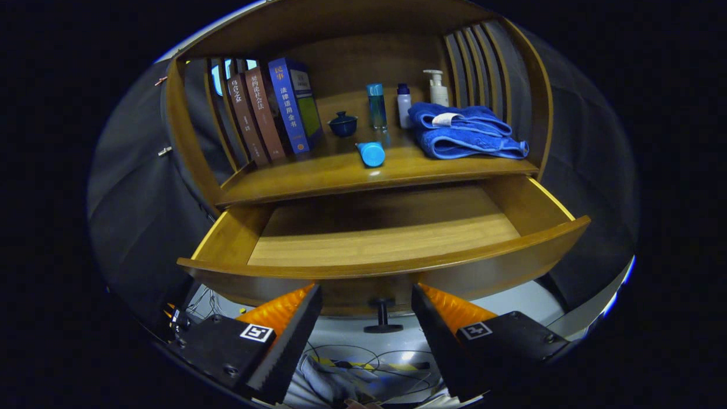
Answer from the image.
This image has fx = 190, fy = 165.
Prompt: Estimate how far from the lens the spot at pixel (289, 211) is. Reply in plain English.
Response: About 38.4 cm.

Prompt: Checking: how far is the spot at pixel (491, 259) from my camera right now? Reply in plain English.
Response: 11.2 cm or so.

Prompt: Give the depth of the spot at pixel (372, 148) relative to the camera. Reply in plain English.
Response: Looks like 24.0 cm.

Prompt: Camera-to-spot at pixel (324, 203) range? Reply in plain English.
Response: 38.5 cm or so.

